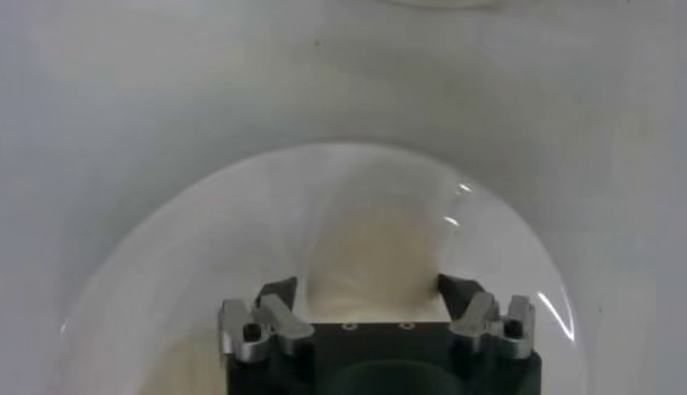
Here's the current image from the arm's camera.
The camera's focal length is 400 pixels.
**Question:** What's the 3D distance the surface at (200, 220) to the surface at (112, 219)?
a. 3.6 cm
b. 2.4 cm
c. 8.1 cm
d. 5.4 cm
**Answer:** d

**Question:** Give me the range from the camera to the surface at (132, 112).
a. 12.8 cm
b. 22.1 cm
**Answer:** b

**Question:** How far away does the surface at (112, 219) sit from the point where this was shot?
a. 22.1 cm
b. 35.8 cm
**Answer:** a

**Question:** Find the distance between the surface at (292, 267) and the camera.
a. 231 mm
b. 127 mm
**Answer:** a

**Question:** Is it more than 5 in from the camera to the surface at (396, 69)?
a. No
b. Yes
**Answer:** b

